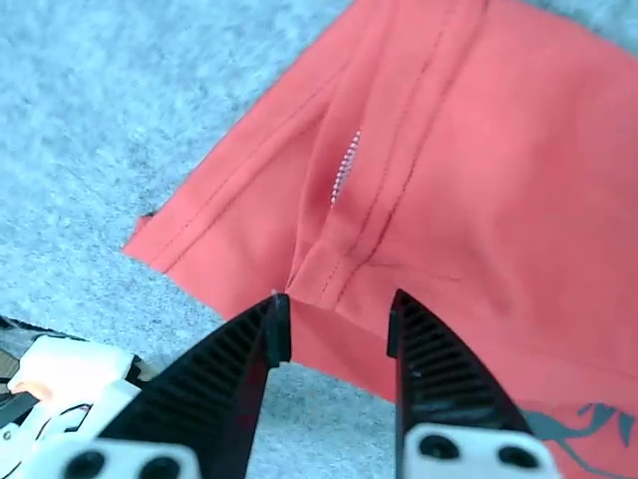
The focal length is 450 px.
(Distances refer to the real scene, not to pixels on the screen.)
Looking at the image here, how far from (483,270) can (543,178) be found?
0.115 feet

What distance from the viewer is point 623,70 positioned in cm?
11.3

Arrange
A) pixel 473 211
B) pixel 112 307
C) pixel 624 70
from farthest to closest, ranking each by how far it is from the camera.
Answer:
pixel 112 307, pixel 473 211, pixel 624 70

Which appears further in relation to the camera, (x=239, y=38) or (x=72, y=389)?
(x=72, y=389)

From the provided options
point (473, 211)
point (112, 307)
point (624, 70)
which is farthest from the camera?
point (112, 307)

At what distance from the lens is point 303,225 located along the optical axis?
15.5 cm

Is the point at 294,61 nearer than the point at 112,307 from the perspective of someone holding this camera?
Yes

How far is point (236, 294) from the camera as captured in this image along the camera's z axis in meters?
0.180

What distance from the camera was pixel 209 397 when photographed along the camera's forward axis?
90 millimetres

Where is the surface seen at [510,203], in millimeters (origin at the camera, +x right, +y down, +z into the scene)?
(61, -9, 135)

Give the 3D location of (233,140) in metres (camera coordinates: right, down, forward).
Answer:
(-0.024, -0.030, 0.146)

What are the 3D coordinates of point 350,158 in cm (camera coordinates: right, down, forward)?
(1.3, -2.3, 14.1)

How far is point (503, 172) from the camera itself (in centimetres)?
13.1

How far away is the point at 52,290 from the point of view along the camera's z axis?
0.696ft

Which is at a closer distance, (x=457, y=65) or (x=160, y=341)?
(x=457, y=65)

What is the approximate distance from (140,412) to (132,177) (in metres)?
0.100

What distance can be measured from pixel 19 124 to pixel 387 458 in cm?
25.3

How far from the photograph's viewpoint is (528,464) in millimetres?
72

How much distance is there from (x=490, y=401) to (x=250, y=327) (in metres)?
0.058

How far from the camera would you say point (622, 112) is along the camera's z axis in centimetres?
11.8

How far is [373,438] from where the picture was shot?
0.260 m

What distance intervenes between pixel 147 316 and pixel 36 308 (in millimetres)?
56

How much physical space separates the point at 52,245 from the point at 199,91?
4.19 inches
